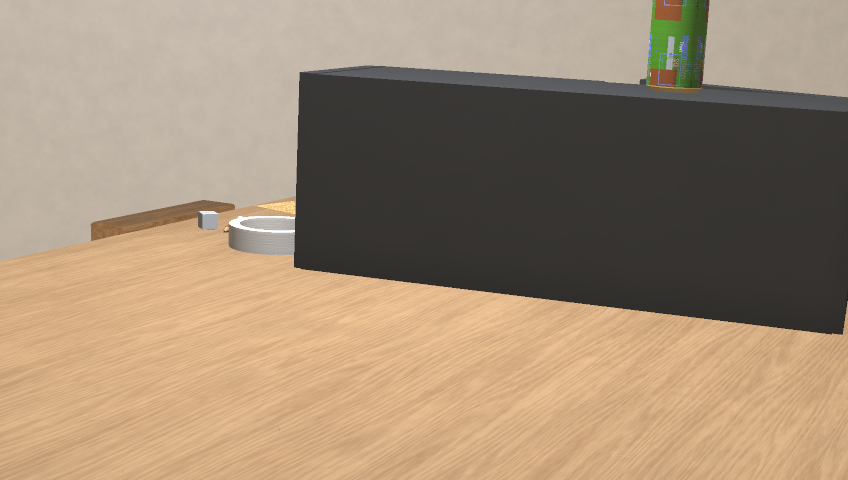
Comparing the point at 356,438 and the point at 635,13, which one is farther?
the point at 635,13

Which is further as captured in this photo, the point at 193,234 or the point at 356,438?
the point at 193,234

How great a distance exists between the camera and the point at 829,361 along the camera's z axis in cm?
105.1

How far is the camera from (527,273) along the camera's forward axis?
48.09 inches

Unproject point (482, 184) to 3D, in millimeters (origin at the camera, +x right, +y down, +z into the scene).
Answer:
(54, -52, 1222)

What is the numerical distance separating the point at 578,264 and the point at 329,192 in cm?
25.3

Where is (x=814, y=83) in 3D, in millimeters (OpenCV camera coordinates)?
(1356, -544, 4564)

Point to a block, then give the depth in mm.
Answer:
[207,220], 1479 mm

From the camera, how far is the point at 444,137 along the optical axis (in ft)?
4.025

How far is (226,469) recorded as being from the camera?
756 millimetres

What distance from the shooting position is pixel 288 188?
4.315 metres

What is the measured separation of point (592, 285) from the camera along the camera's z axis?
3.946ft

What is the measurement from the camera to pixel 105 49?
13.548 feet

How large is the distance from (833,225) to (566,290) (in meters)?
0.243

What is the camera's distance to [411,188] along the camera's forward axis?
1.246 m

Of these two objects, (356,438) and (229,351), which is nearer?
(356,438)

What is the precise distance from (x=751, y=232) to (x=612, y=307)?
14.3 cm

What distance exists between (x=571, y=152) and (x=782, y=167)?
0.608ft
